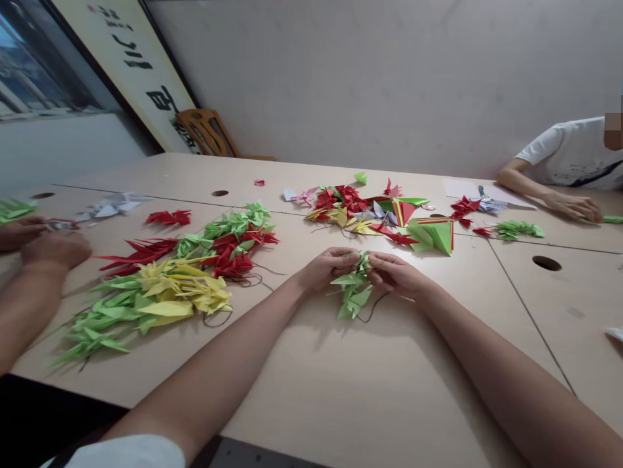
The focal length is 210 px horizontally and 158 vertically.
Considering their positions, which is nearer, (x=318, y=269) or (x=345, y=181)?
(x=318, y=269)

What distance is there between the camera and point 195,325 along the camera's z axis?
0.36 m

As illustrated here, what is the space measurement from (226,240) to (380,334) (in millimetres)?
384

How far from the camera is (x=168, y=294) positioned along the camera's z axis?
38.8 centimetres

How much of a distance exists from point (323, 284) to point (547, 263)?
518mm

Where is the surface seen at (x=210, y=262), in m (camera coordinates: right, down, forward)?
(-0.201, 0.076, 0.450)

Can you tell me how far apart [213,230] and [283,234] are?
15.2 cm

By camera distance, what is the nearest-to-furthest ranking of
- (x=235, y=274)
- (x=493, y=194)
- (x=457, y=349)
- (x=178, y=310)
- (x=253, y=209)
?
(x=457, y=349), (x=178, y=310), (x=235, y=274), (x=253, y=209), (x=493, y=194)

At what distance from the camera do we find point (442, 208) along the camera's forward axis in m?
0.62

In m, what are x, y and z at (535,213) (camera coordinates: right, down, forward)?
(0.726, -0.087, 0.576)

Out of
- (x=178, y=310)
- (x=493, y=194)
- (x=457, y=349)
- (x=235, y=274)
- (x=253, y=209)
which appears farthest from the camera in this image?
(x=493, y=194)

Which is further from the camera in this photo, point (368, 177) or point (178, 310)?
point (368, 177)

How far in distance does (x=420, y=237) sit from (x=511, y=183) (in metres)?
0.62

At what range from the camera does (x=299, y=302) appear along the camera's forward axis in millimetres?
339

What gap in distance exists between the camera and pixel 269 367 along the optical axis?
281 millimetres

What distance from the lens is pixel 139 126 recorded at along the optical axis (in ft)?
5.38

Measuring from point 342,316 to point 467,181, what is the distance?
2.954 ft

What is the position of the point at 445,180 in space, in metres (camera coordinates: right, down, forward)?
(0.563, -0.299, 0.799)

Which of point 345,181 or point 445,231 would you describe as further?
point 345,181

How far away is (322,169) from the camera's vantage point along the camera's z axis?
0.93 metres

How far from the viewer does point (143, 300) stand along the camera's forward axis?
382mm

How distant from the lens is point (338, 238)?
0.52 metres

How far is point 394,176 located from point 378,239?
0.48 m
